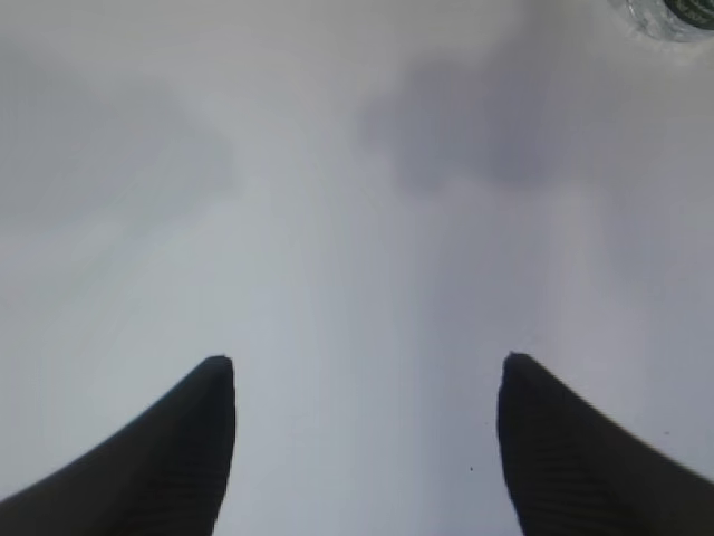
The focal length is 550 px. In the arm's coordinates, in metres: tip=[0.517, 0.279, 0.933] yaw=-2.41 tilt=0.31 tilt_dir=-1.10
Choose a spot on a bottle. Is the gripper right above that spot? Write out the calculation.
Bottle: pixel (683, 21)
Spot straight below the gripper: (337, 291)
Error right in the picture ≈ 0.156 m
Error up in the picture ≈ 0.127 m
Picture right, in the arm's axes = (cos(yaw), sin(yaw)) = (cos(-2.41), sin(-2.41)) = (-0.744, -0.668)
Picture up, in the arm's axes = (-sin(yaw), cos(yaw)) = (0.668, -0.744)
Move = error right × picture right + error up × picture up = 0.156 × (-0.744, -0.668) + 0.127 × (0.668, -0.744) = (-0.031, -0.199) m
Goal = tip + move = (0.517, 0.279) + (-0.031, -0.199) = (0.486, 0.080) m
Length of the move = √((-0.031)² + (-0.199)²) = 0.201 m
Lined up (within 0.02 m)? 0.201 ≥ 0.02, so no
